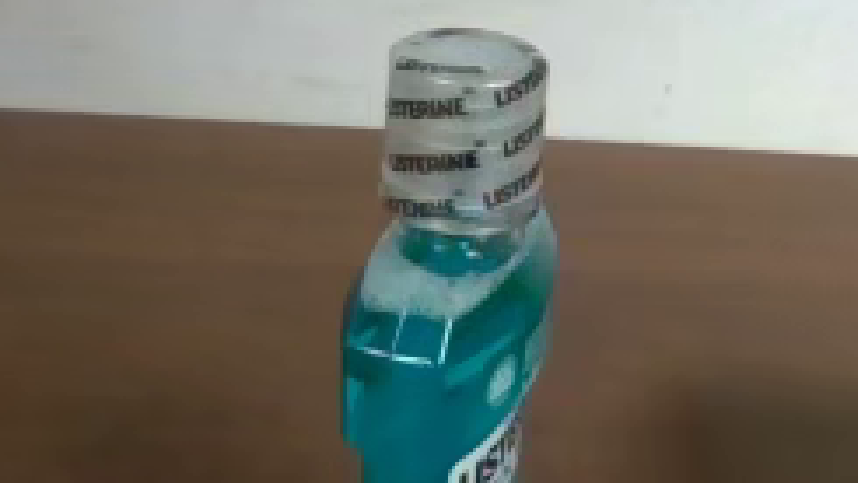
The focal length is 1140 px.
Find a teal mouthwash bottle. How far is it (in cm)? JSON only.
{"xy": [457, 278], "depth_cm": 22.4}
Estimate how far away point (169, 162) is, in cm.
56.3
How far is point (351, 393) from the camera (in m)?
0.228
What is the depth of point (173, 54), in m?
0.593
